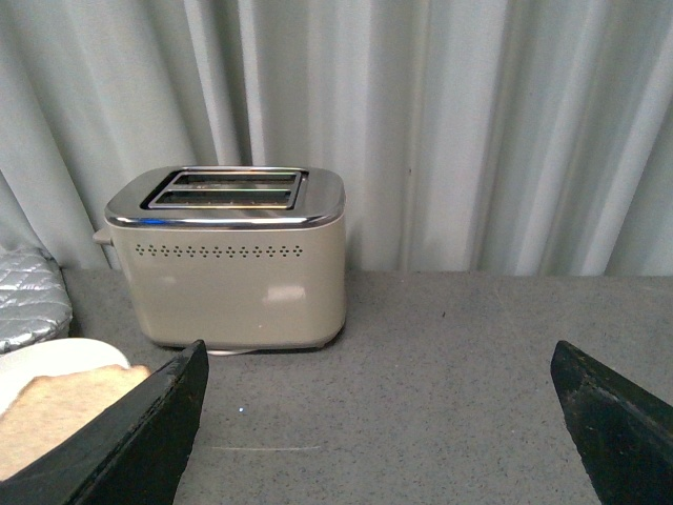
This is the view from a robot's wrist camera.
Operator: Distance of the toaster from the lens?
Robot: That's 42.1 cm.
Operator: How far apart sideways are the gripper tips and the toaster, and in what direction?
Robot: From here, 11.4 cm to the left.
